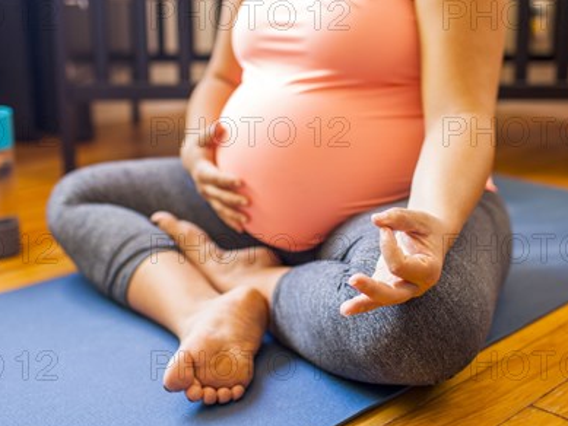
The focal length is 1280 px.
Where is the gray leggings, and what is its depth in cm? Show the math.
Pixel: (314, 276)
Endpoints: (51, 206), (489, 324)
Span in the image = √((489 - 51)² + (324 - 206)²) = 454 px
Real span ≈ 59.2 cm
Distance from the camera = focal length · real span / span in the image = 1280 · 59.2 / 454 = 166.9 cm
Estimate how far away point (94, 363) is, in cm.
169.7
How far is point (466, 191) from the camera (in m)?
1.59
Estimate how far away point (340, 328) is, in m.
1.59
